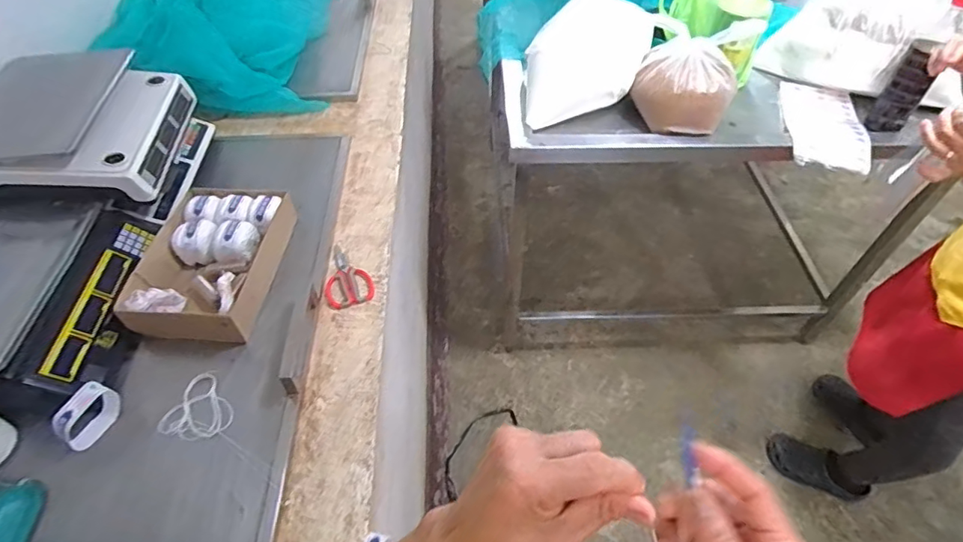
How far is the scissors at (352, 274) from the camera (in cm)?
92.2
